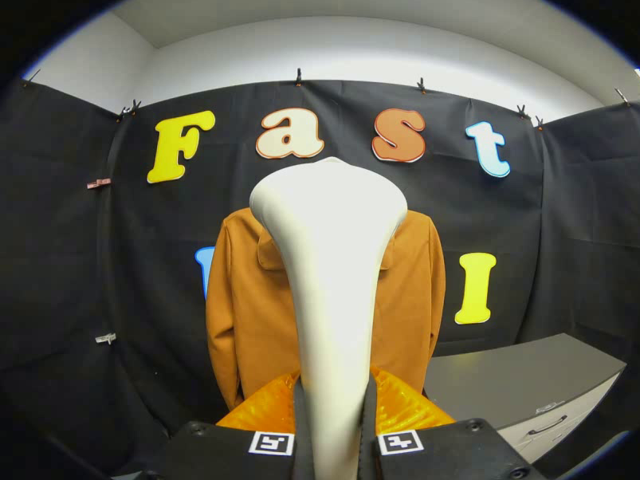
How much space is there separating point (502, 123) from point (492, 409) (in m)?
1.234

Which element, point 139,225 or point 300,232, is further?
point 139,225

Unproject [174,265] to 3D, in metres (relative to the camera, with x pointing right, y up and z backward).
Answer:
(-0.491, -0.088, -0.781)

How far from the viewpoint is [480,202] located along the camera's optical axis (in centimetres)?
84.5

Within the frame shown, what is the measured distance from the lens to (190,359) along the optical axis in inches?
30.17

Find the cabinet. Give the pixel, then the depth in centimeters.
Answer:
(523, 381), 33.2 centimeters

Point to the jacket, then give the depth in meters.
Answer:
(240, 308), 0.411 meters

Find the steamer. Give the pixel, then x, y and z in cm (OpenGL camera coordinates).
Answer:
(331, 277), at (0.5, -1.8, -10.9)

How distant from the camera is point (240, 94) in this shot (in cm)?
85.8

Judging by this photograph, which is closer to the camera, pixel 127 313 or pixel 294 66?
pixel 127 313

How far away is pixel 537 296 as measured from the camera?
823 millimetres

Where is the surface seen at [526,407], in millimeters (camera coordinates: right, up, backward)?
(365, -337, -252)

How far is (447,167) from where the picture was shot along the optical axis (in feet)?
2.773

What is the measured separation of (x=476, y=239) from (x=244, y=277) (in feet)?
2.709

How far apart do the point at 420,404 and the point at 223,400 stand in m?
1.020

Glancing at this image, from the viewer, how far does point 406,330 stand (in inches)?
16.00

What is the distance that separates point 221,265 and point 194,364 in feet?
2.101

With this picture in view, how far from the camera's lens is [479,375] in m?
0.398

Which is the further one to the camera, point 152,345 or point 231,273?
point 152,345

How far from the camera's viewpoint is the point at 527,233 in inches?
33.24
